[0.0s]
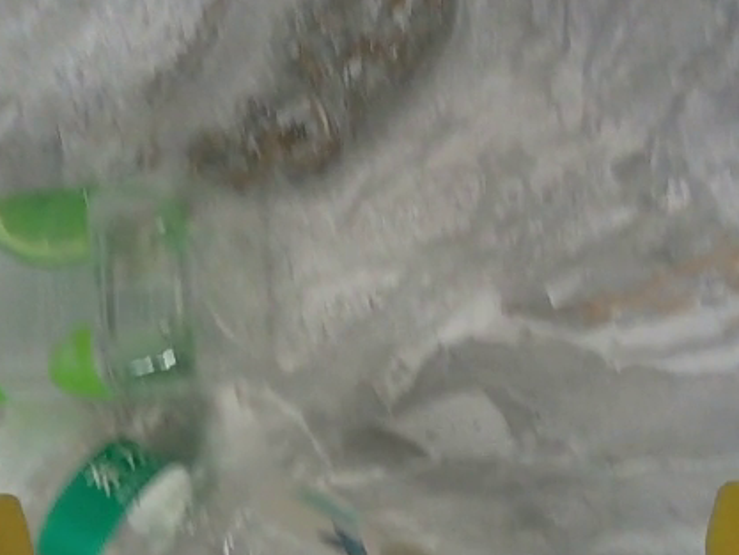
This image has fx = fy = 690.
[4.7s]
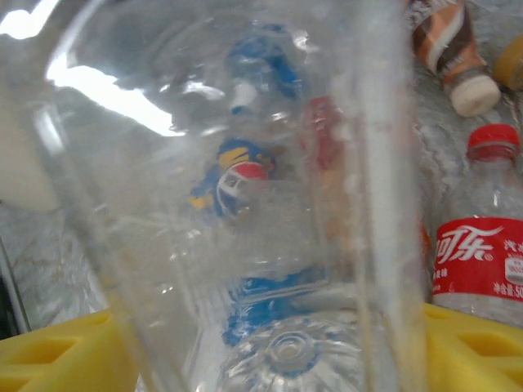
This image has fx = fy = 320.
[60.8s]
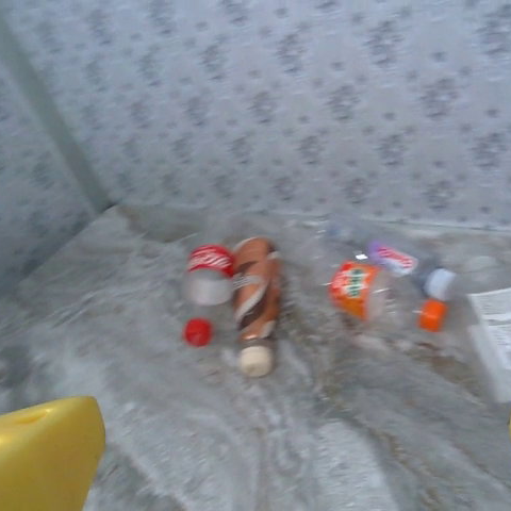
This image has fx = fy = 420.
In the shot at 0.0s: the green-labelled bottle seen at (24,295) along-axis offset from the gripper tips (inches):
3
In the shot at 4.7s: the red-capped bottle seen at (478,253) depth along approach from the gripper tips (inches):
3
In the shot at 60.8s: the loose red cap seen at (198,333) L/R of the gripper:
left
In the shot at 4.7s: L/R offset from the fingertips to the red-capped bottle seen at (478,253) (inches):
5 right
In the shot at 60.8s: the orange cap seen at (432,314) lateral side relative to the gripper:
right
